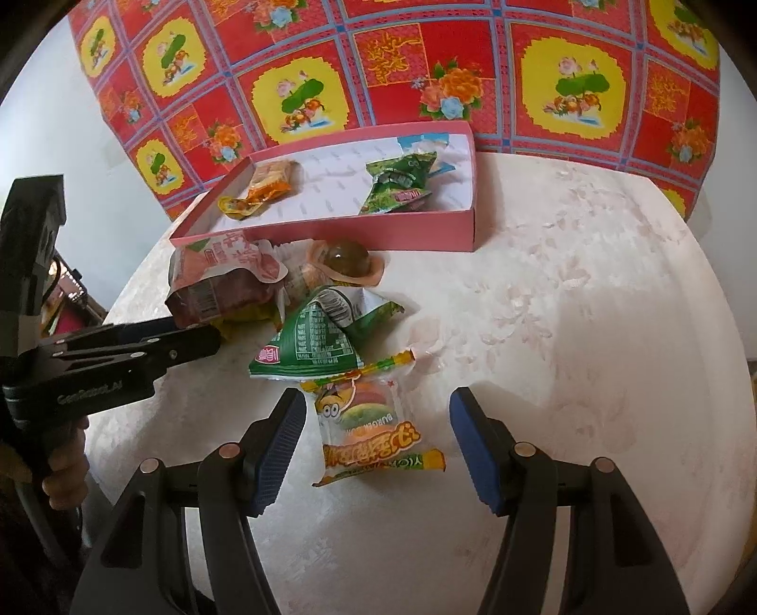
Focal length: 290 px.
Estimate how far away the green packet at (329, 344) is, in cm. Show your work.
Physical size ≈ 3.8 cm
Edge pixels: (292, 313), (357, 368)
Size in the image = √((357 - 292)² + (368 - 313)²) = 85 px
Distance = focal length · physical size / size in the image = 290 · 3.8 / 85 = 13.0 cm
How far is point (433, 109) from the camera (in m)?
0.240
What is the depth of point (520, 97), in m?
0.200
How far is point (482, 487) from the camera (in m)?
0.073
